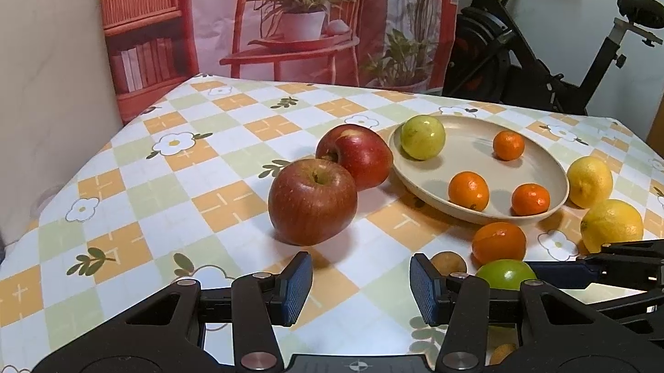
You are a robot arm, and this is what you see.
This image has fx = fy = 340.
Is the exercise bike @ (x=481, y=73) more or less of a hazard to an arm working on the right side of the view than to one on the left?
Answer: More.
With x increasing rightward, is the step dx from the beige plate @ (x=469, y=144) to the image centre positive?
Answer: No.
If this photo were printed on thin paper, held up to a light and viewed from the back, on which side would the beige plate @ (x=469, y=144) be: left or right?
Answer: Left.
